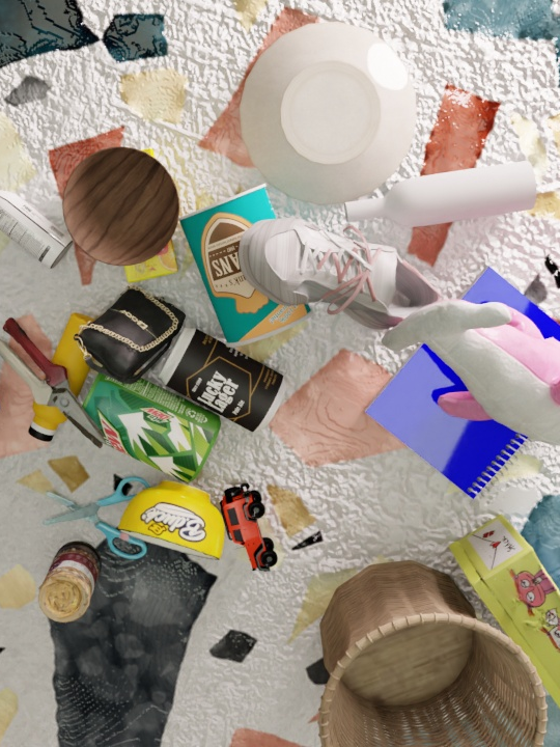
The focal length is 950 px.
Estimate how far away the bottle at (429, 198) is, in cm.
101.2
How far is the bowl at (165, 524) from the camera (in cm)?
105.2
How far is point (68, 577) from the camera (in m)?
1.036
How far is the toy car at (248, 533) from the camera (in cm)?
108.1
